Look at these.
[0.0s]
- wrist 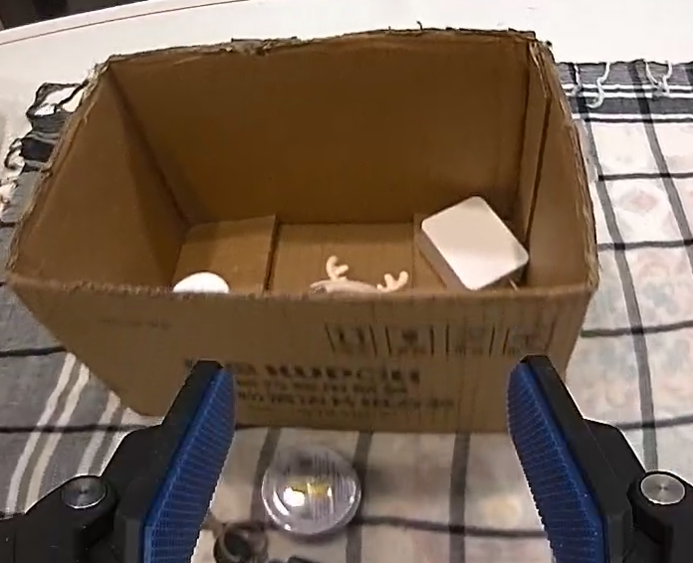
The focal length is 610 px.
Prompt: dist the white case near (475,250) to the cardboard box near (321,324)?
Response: 0.151 m

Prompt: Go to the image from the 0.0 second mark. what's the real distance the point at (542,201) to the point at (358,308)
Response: 0.142 m

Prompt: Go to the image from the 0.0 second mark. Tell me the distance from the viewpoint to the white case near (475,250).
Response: 0.339 m

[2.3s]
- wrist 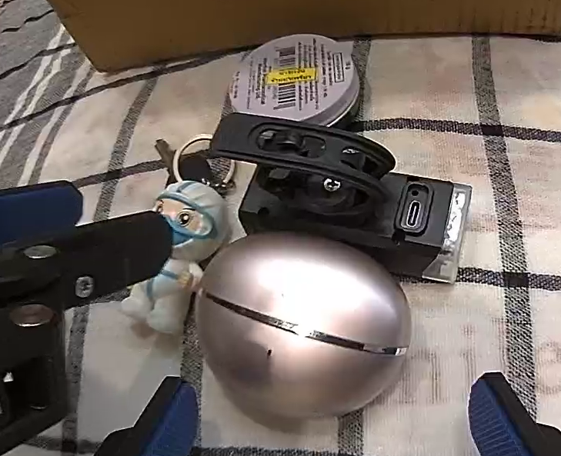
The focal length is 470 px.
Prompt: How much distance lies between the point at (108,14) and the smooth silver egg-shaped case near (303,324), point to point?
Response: 0.166 m

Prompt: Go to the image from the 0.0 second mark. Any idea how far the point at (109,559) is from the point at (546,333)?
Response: 0.170 m

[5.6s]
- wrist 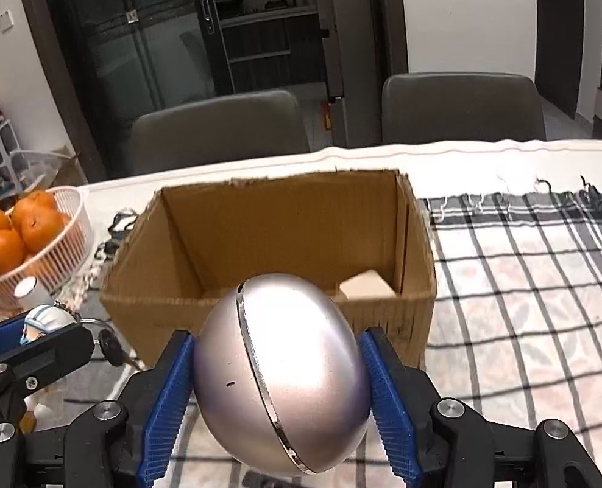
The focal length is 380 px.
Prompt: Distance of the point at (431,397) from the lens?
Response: 0.086 m

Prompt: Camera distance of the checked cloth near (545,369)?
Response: 0.297 m

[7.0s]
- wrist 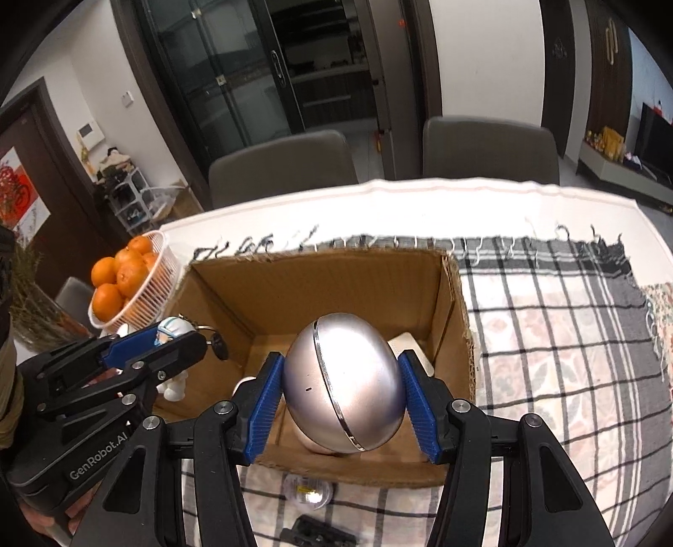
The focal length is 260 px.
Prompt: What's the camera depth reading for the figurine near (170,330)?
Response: 0.137 m

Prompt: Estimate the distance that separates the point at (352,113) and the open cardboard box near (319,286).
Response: 3.216 m

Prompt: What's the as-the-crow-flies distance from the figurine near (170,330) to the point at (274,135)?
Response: 1.481 m

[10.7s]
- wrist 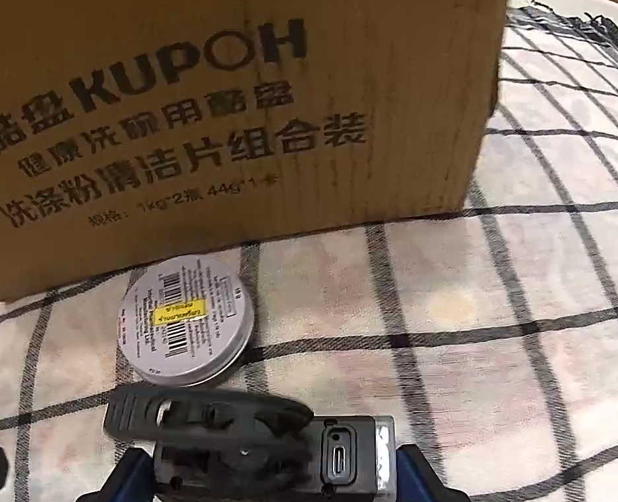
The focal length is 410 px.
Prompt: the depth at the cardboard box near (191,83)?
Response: 0.103 m

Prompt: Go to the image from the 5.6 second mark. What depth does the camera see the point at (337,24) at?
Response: 1.412 m

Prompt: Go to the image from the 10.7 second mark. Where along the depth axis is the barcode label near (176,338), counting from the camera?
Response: 0.126 m

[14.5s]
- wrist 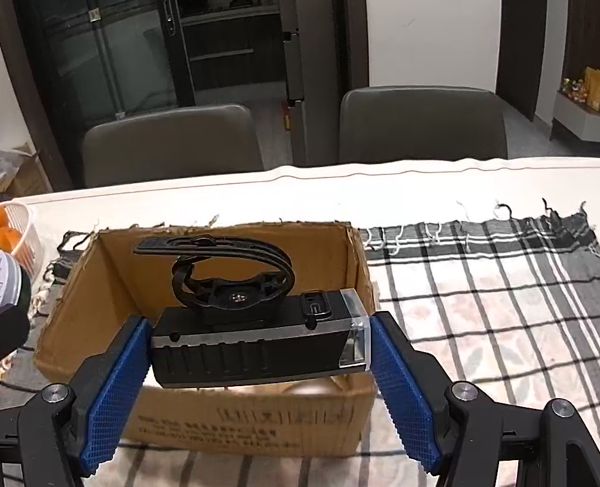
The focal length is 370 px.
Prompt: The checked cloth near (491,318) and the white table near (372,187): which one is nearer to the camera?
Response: the checked cloth

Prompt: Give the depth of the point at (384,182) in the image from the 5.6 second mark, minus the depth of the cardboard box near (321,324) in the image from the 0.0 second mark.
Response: 0.105 m

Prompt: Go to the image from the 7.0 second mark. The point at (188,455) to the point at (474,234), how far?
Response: 0.428 m

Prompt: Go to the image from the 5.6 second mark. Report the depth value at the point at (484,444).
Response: 0.066 m

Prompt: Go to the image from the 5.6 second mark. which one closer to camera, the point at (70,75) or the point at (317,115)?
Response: the point at (70,75)

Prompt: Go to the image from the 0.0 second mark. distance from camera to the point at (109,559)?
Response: 0.073 m

